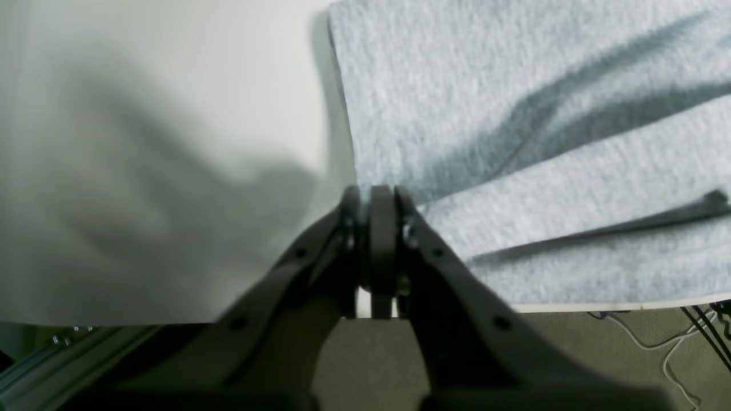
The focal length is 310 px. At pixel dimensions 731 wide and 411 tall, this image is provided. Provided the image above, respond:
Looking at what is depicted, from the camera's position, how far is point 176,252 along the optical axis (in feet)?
0.822

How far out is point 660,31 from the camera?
12.6 cm

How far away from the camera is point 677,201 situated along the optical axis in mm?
138

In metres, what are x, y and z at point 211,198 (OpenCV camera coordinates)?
(-0.116, -0.008, 0.225)

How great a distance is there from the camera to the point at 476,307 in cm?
6.4

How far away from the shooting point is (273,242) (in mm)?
220

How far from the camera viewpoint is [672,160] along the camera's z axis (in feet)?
0.437

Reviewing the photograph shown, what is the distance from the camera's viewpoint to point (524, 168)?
15.7 centimetres

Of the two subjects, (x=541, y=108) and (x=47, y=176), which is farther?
(x=47, y=176)

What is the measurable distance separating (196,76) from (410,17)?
14.1 cm

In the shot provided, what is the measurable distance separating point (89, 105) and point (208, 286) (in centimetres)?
16.6

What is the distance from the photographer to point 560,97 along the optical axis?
0.476 feet

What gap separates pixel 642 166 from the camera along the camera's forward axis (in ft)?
0.452

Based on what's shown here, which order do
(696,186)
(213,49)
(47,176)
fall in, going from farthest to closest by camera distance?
1. (47,176)
2. (213,49)
3. (696,186)

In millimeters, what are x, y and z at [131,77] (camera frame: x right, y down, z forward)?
(-169, -92, 216)

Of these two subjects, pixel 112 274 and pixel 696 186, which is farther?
pixel 112 274

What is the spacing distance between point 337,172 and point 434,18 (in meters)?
0.096

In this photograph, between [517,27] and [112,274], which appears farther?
[112,274]

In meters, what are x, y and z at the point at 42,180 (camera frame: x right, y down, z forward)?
(-0.294, -0.026, 0.272)

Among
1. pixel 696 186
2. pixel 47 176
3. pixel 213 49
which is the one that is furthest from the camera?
pixel 47 176

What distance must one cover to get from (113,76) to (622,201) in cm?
32.6

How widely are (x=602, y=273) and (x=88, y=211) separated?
1.266ft

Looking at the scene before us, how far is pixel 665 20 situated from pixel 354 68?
0.136 metres
